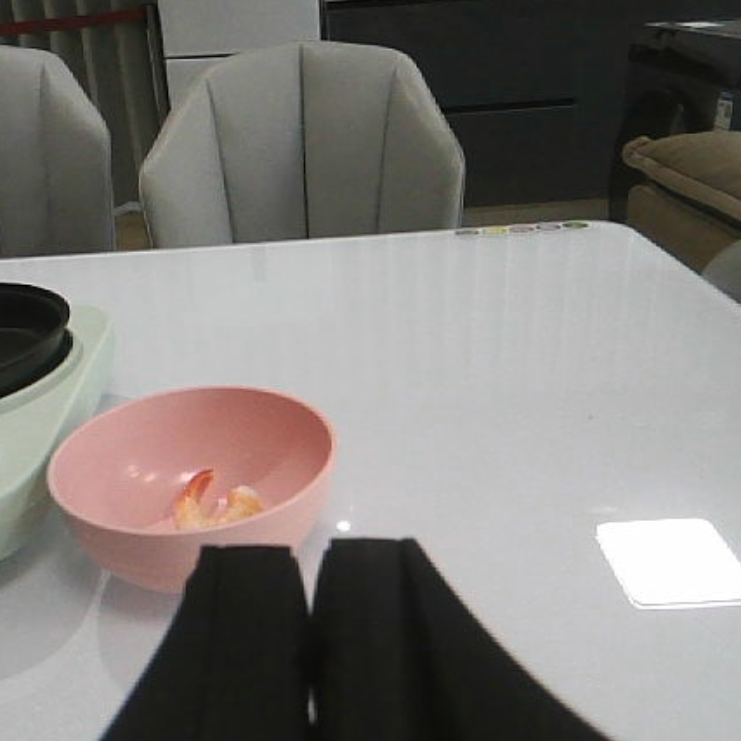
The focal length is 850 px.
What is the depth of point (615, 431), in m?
0.506
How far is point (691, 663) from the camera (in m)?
0.338
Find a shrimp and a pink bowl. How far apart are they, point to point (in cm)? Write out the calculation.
Shrimp: at (188, 509), depth ≈ 43.1 cm
Pink bowl: at (118, 472), depth ≈ 43.2 cm
Gap across the image ≈ 4.0 cm
Depth gap = 43.2 − 43.1 = 0.1 cm
Straight-line distance = √(gap across the image² + depth gap²) = √(4.0² + 0.1²) = 4.0 cm
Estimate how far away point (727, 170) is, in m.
1.371
